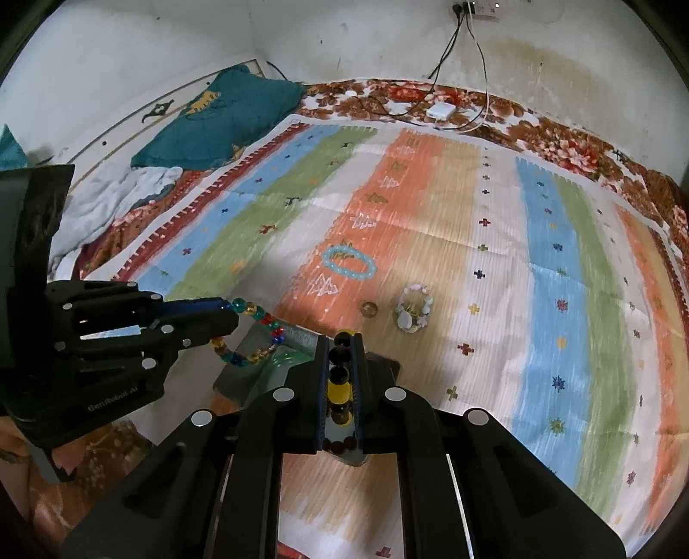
<question>Between the point at (549, 259) and the point at (126, 248), what's closest to the camera?</question>
<answer>The point at (549, 259).</answer>
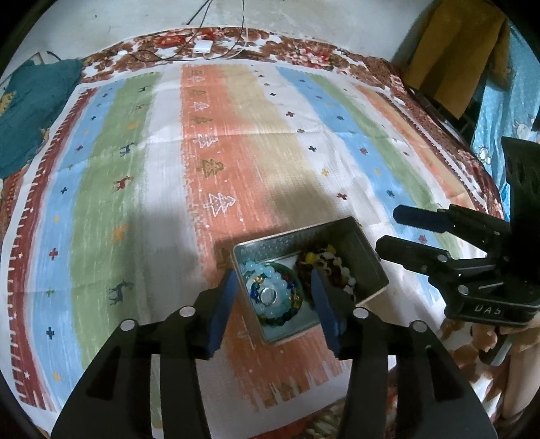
<question>Between the point at (330, 317) and the point at (263, 276), what's closest to the camera?</question>
<answer>The point at (330, 317).</answer>
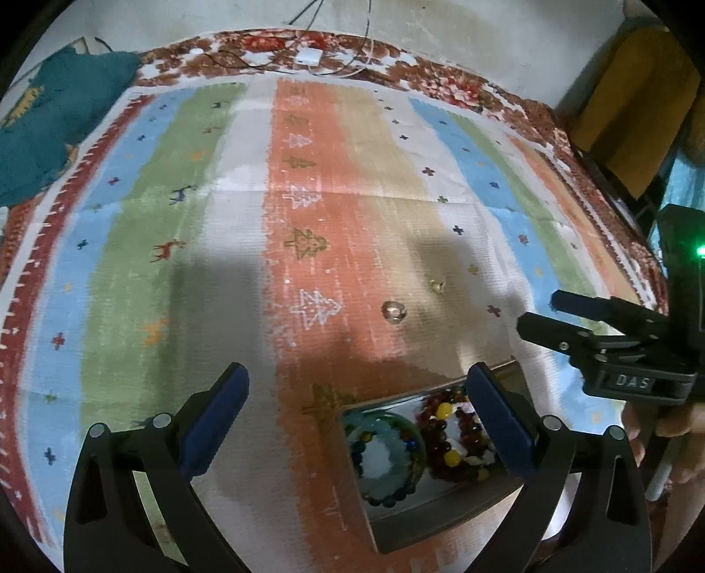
<question>Between the point at (198, 352) and the point at (434, 270), what's closest to the camera?</question>
<answer>The point at (198, 352).</answer>
